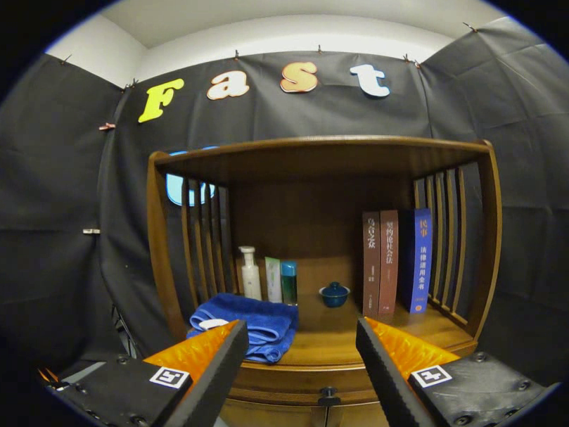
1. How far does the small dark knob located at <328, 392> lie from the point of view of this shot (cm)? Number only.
25.4
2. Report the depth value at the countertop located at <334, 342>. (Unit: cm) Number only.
35.0
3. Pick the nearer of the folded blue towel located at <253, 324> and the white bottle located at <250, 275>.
folded blue towel
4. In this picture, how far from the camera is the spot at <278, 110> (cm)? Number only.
102.6
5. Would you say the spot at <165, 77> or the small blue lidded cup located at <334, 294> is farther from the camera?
spot at <165, 77>
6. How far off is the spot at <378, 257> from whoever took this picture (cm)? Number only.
44.8
